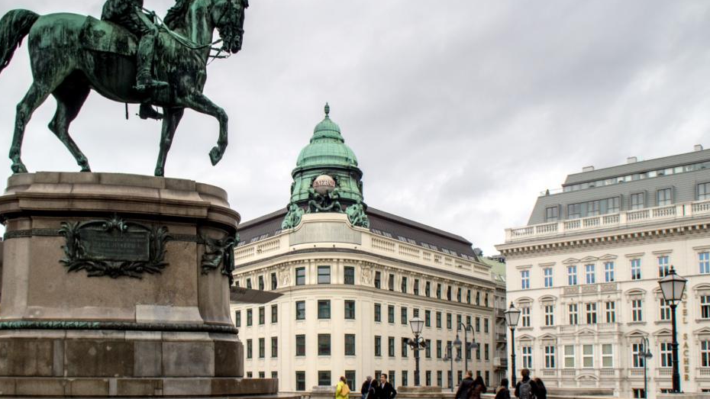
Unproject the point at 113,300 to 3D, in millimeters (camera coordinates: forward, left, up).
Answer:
(11678, 3440, -1435)

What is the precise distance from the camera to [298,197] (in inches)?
3104

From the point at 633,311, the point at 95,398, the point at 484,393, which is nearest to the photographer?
the point at 95,398

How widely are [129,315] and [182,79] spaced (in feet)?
13.1

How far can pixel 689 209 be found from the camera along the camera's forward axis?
2564 inches

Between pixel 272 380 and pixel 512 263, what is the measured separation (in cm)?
6473

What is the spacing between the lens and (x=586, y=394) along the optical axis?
1089 inches

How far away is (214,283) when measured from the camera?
12.6 m

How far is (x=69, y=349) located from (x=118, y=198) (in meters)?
2.23

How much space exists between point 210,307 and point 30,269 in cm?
262

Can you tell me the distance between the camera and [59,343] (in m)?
11.1

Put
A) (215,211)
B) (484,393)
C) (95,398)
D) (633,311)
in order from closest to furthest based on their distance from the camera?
(95,398) < (215,211) < (484,393) < (633,311)

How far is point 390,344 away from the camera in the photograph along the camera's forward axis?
73828 mm

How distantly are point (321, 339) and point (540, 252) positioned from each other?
20984 millimetres

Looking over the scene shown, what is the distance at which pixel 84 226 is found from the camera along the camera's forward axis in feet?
38.6

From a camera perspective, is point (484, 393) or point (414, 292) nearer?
point (484, 393)

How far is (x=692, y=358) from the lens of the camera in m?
63.1

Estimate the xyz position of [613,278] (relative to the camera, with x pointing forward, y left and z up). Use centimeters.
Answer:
(6902, -2166, -665)

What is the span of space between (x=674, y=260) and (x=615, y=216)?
6308mm

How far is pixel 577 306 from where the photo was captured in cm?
7027

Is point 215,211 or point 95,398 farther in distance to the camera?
point 215,211

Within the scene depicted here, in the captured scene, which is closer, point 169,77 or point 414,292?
point 169,77

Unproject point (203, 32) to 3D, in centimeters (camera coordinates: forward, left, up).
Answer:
(1371, 254, 280)
